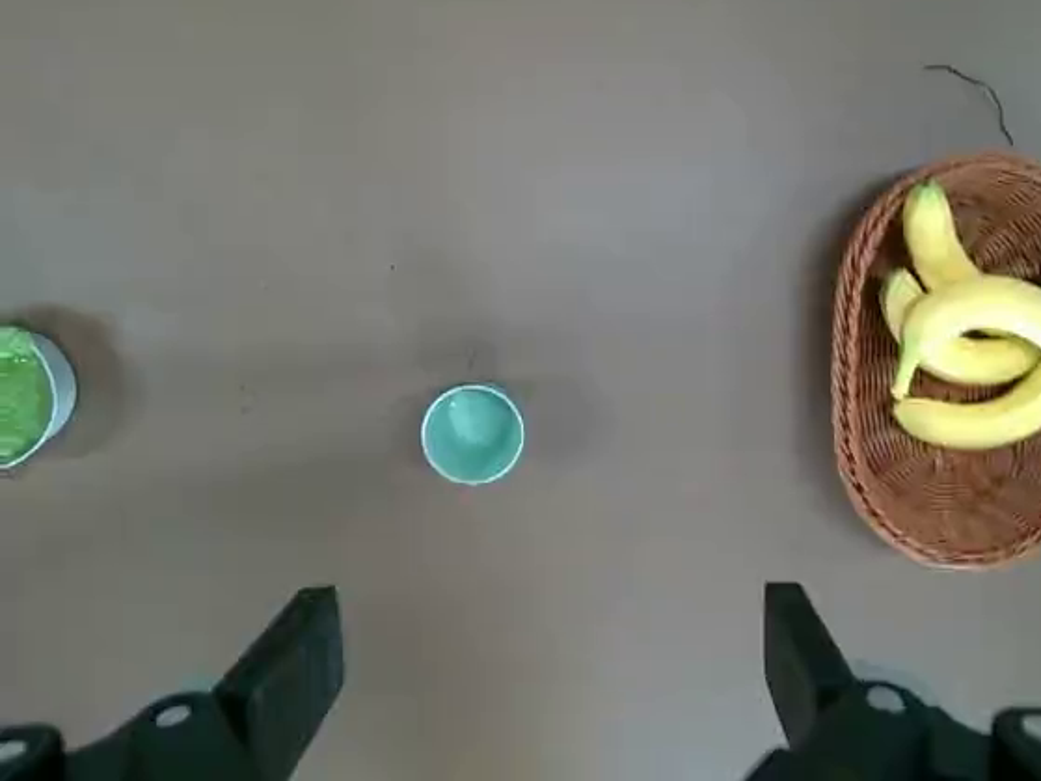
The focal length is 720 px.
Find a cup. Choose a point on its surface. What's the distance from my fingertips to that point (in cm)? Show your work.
Where the fingertips would meet: at (558, 589), depth ≈ 15.6 cm
Cup: at (470, 433), depth ≈ 59.7 cm
Forward = object depth - fingertip depth = 59.7 - 15.6 = 44.1 cm
Right of the fingertips ≈ -9.7 cm
Down from the fingertips ≈ 2.5 cm
Distance = √(forward² + right² + down²) = √(44.1² + (-9.7)² + 2.5²) = 45.2 cm
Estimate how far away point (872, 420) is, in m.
0.641
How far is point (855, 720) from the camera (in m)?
0.092
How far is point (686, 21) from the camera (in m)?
0.617
